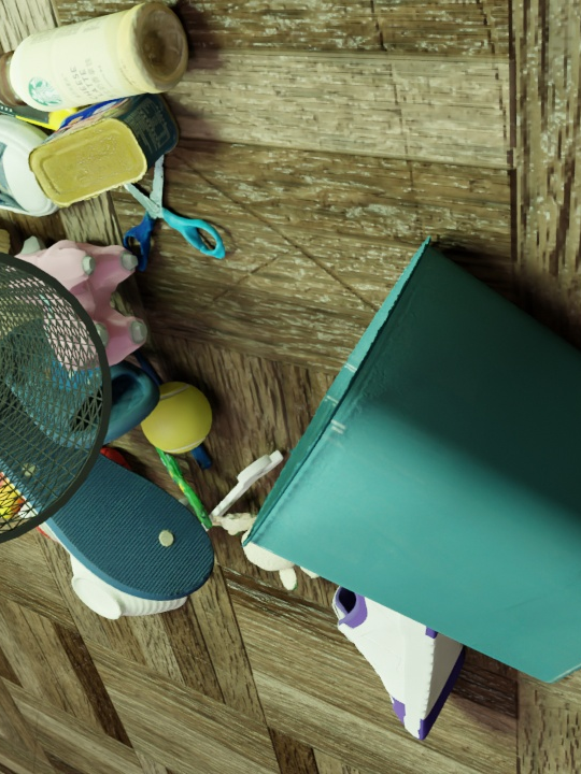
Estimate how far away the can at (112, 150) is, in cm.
71.9
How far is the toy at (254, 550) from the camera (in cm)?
95.8
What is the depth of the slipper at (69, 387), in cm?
91.0
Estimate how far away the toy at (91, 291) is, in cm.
85.6
